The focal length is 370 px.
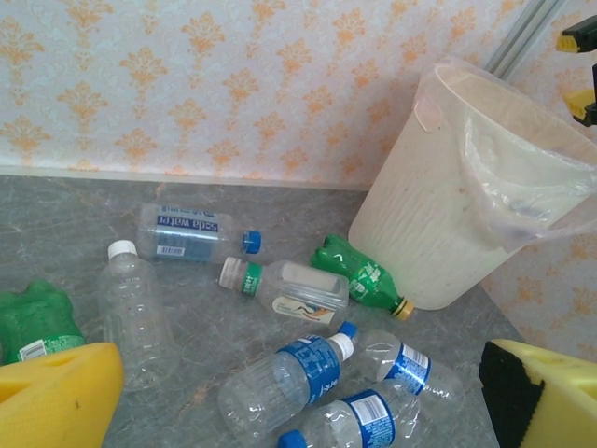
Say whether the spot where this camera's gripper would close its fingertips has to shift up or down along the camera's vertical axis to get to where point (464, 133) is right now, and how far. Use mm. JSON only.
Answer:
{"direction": "up", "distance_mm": 139}

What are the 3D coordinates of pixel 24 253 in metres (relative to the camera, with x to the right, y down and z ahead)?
(-0.308, 0.033, 0.415)

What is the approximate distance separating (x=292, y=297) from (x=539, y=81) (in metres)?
0.613

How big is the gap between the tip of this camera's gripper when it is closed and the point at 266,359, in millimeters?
308

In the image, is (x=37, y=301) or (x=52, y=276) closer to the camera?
(x=37, y=301)

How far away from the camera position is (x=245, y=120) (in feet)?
2.019

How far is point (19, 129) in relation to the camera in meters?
0.491

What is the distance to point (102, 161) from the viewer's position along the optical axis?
0.570m

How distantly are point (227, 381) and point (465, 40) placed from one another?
0.691 meters

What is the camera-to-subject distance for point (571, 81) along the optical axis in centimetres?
62.5

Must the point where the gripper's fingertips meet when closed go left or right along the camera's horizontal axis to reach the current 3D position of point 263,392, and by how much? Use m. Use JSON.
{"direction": "left", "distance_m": 0.030}

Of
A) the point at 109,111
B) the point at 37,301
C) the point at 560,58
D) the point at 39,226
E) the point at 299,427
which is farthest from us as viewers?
the point at 560,58

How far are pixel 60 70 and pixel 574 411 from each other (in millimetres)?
575

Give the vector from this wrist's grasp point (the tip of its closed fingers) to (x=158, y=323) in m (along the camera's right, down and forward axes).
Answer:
(-0.133, 0.061, 0.262)

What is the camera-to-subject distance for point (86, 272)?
0.427 meters

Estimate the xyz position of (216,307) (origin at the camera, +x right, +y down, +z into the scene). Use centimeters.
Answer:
(-9.6, 10.3, 45.7)

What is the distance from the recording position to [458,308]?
626mm

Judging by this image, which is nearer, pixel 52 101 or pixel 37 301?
pixel 37 301

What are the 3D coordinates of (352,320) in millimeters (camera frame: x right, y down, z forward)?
(82, 135, 518)

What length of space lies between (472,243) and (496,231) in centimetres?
4.3

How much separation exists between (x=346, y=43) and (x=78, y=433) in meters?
0.619

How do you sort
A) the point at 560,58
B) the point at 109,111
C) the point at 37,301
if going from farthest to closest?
the point at 560,58
the point at 109,111
the point at 37,301

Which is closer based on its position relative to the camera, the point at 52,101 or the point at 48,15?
the point at 48,15

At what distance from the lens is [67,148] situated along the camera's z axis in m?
0.534

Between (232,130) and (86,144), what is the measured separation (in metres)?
0.223

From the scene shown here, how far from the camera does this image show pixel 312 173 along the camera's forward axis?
2.496 ft

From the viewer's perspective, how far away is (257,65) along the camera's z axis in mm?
555
